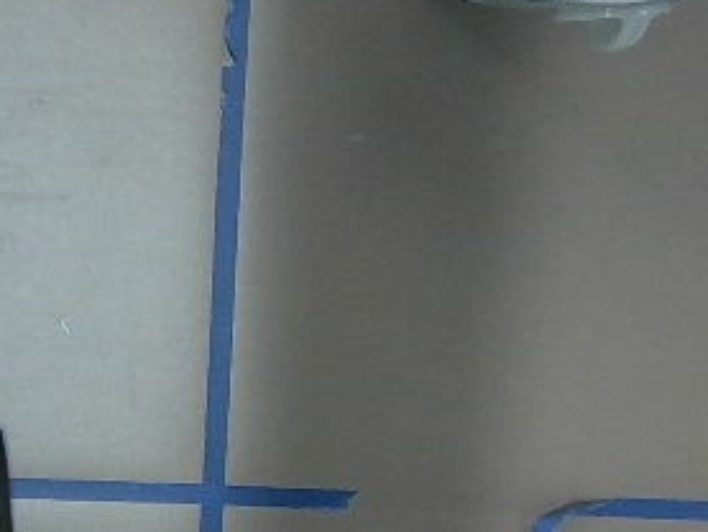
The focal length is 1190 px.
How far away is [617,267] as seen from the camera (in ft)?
1.65

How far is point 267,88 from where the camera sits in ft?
1.54

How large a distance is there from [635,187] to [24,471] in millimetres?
280

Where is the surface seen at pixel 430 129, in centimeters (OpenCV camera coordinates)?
(3.1, -5.6, 48.1)

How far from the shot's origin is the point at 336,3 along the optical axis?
46.5 centimetres

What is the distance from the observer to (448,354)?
1.653ft

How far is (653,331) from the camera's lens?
0.51 metres

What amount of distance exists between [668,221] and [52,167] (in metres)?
0.25

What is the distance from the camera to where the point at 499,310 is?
0.50 metres

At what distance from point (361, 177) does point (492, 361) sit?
96 millimetres

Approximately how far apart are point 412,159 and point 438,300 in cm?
6.0

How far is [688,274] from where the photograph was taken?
0.51m

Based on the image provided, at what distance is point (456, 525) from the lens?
1.711 ft

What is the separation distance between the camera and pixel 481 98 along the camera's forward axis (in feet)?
1.58

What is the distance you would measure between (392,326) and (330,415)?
46 millimetres

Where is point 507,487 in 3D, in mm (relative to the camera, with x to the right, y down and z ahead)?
(65, 94, 520)

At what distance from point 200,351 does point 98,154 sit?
0.302ft

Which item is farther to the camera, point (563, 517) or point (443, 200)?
point (563, 517)

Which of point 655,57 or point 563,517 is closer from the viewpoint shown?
point 655,57

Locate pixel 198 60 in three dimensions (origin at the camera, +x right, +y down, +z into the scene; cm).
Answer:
(-6.2, -8.2, 46.3)
